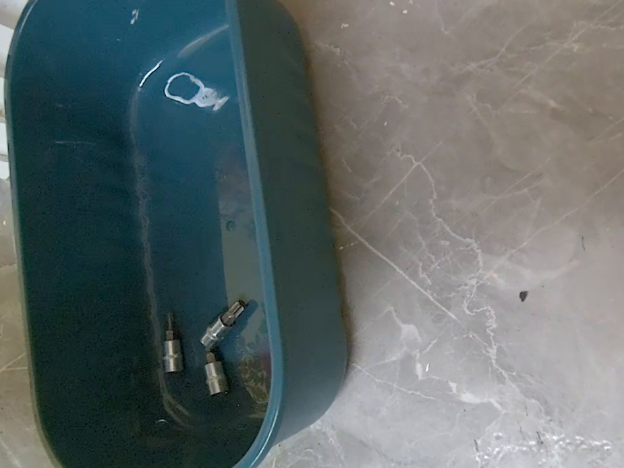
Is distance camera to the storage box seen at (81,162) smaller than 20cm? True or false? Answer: False.
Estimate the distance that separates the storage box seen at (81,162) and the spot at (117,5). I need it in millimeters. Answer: Roughly 87mm.
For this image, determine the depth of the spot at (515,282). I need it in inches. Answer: It's about 7.6in away.
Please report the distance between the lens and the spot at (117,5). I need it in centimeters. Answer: Roughly 29.8cm.
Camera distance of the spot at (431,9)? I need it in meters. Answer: It's 0.234m away.
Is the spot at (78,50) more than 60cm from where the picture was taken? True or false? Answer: False.
